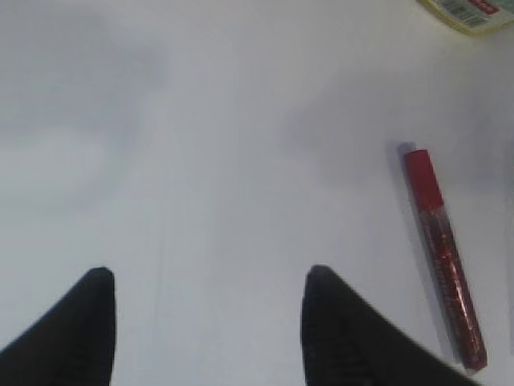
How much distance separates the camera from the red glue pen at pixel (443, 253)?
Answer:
about 28.5 centimeters
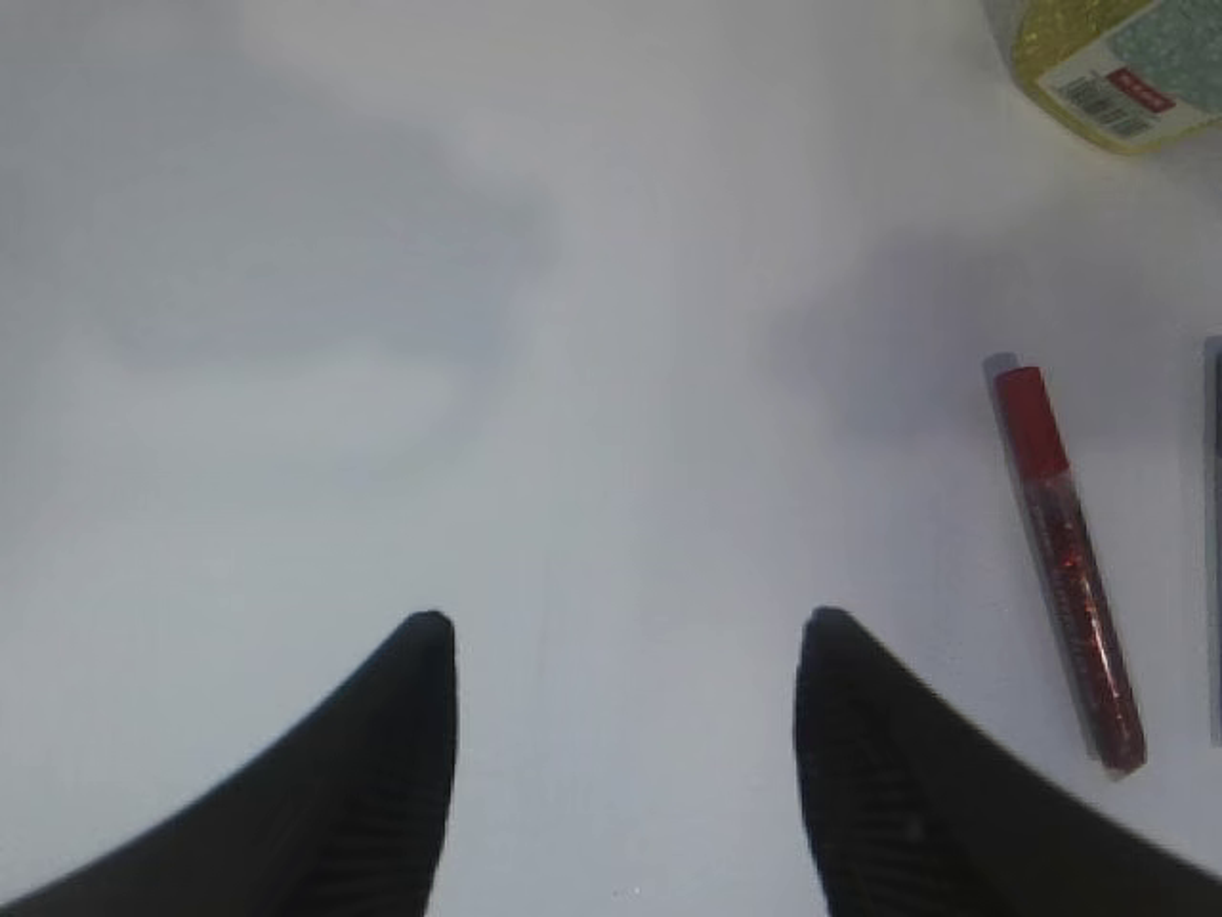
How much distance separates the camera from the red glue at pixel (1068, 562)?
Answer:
about 28.2 centimeters
